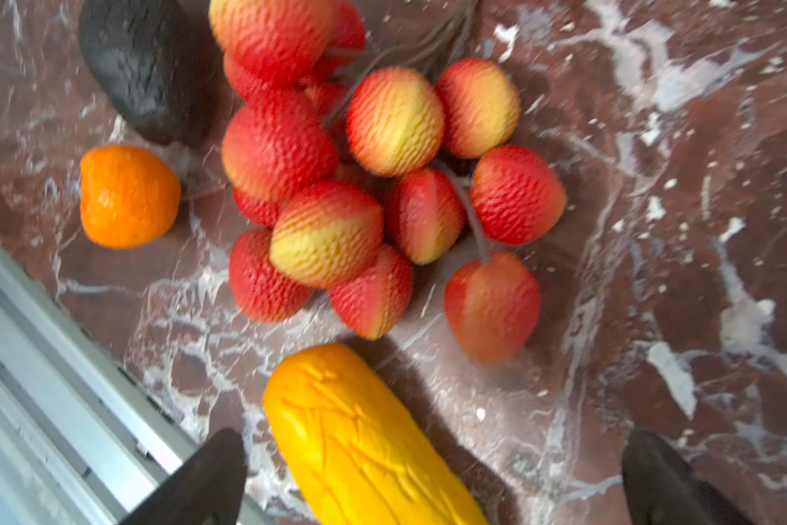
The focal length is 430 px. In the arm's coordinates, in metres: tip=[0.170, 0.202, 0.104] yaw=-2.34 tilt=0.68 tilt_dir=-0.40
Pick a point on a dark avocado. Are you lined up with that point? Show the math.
Dark avocado: pixel (138, 37)
Where the gripper would land, going straight down: (490, 361)
Error right in the image: about -0.159 m
Error up in the image: about 0.143 m
Image right, in the arm's axes = (cos(yaw), sin(yaw)) = (cos(-2.34), sin(-2.34)) = (-0.696, -0.718)
Image up, in the arm's axes = (-sin(yaw), cos(yaw)) = (0.718, -0.696)
Move = error right * image right + error up * image up = -0.159 * (-0.696, -0.718) + 0.143 * (0.718, -0.696) = (0.213, 0.015) m
New position = tip + move = (0.170, 0.202) + (0.213, 0.015) = (0.383, 0.217) m
Distance to move = sqrt(0.213^2 + 0.015^2) = 0.214 m
Lined up (within 0.02 m)? 0.214 >= 0.02, so no
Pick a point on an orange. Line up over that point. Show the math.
Orange: pixel (129, 183)
Where the gripper would land, going straight down: (490, 361)
Error right in the image: about -0.162 m
Error up in the image: about 0.077 m
Image right, in the arm's axes = (cos(yaw), sin(yaw)) = (cos(-2.34), sin(-2.34)) = (-0.696, -0.718)
Image up, in the arm's axes = (-sin(yaw), cos(yaw)) = (0.718, -0.696)
Move = error right * image right + error up * image up = -0.162 * (-0.696, -0.718) + 0.077 * (0.718, -0.696) = (0.168, 0.063) m
New position = tip + move = (0.170, 0.202) + (0.168, 0.063) = (0.338, 0.265) m
Distance to move = sqrt(0.168^2 + 0.063^2) = 0.179 m
Already lined up (within 0.02 m)? 0.179 >= 0.02, so no
